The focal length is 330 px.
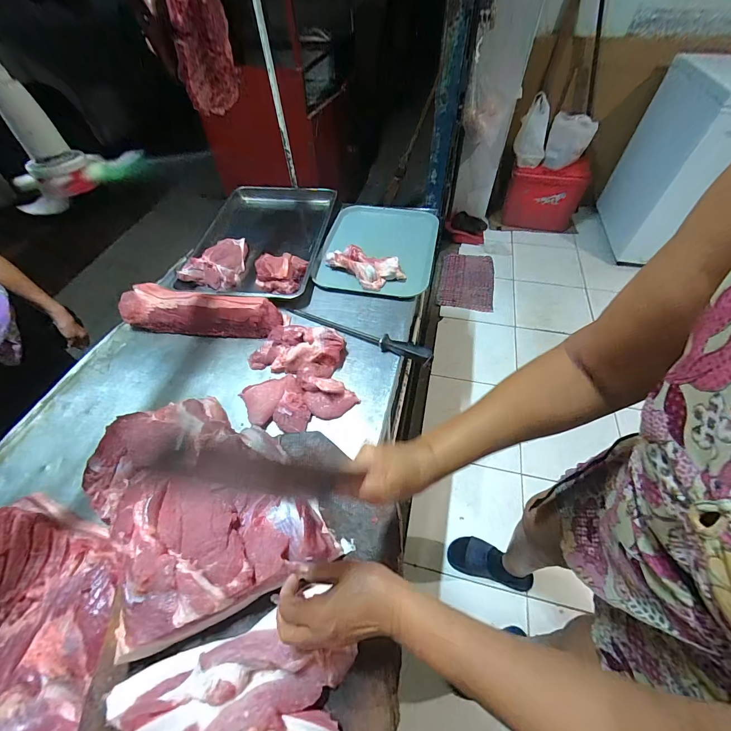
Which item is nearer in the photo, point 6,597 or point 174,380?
point 6,597

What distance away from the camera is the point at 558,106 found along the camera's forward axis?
1.916m

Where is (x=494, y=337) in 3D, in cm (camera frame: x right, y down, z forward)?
(66.6, -14.5, 169.8)

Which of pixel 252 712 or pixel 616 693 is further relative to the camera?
pixel 252 712

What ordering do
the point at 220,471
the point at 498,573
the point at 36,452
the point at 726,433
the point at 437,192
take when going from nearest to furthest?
the point at 726,433
the point at 220,471
the point at 36,452
the point at 498,573
the point at 437,192

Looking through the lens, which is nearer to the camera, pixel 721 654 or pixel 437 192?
pixel 721 654

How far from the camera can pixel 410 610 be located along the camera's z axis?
31.6 centimetres

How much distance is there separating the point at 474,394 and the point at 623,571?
109.4 cm

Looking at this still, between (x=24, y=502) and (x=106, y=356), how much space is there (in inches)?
14.32

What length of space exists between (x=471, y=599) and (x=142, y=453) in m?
1.030

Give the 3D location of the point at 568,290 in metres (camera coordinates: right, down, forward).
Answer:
(1.164, -0.431, 1.888)

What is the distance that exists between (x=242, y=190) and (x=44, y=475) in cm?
106.6

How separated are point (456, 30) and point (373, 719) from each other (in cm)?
199.5

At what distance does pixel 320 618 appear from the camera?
12.81 inches

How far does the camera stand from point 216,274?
95.2 cm

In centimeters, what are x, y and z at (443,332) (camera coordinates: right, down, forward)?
(41.2, -17.4, 172.9)

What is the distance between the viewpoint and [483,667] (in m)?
0.278

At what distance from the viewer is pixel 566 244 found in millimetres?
2205

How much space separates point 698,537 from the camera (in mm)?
225

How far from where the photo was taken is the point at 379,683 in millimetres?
380

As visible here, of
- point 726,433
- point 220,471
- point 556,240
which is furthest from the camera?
point 556,240

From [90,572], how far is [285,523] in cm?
34.0

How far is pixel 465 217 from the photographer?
7.413 feet
